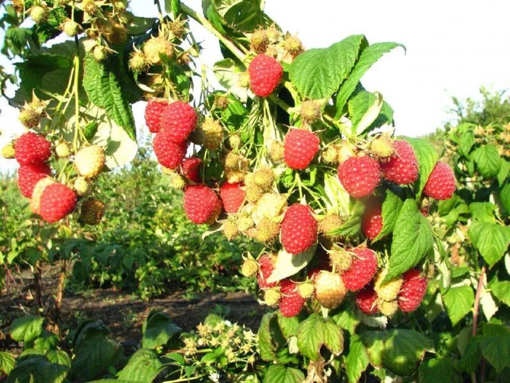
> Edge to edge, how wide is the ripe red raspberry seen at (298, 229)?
0.018 m.
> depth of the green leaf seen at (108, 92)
0.424 m.
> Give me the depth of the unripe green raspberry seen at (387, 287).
0.408 m.
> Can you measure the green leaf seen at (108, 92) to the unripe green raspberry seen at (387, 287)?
0.185 m.
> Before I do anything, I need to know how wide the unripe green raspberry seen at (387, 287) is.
0.015 m.
